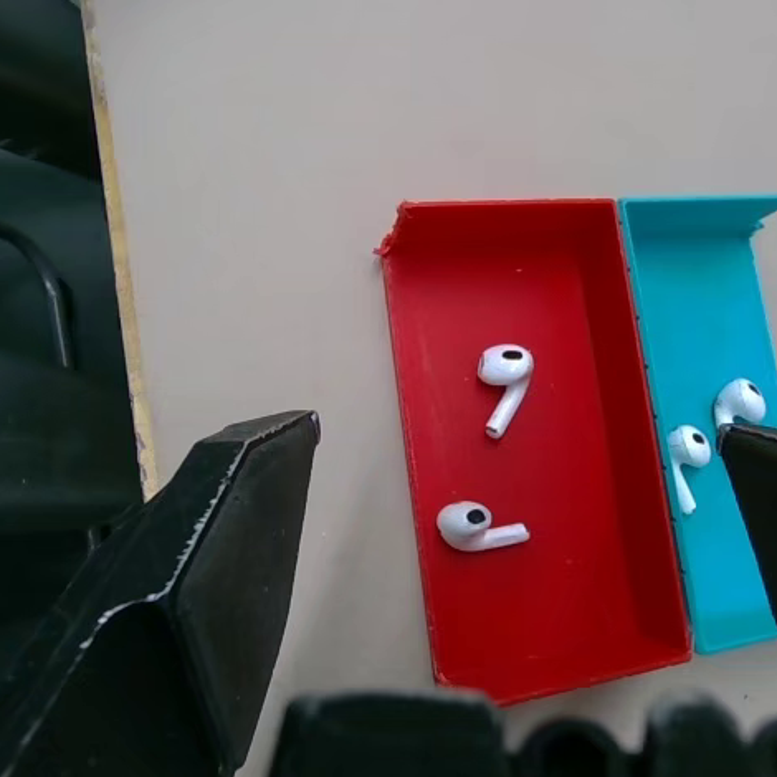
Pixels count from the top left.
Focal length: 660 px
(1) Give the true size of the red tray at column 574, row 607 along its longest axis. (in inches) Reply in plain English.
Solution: It's about 5.6 inches long.
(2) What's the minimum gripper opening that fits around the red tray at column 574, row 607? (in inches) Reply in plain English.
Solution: 3.0 inches
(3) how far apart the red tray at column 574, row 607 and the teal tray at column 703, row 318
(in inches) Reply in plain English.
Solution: Roughly 4.5 inches.
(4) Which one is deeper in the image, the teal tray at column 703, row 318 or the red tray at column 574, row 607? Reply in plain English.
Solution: The teal tray lies farther out.
